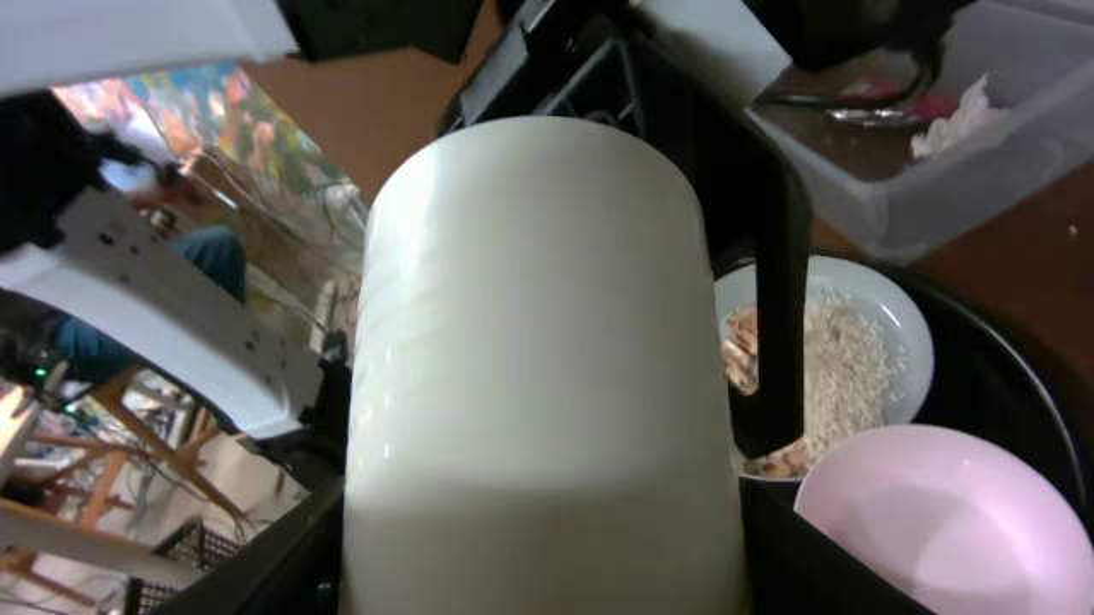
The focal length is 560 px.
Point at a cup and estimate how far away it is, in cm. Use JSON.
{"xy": [539, 376], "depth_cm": 7.5}
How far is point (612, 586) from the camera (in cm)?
6.9
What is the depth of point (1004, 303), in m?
0.37
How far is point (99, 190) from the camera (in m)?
0.32
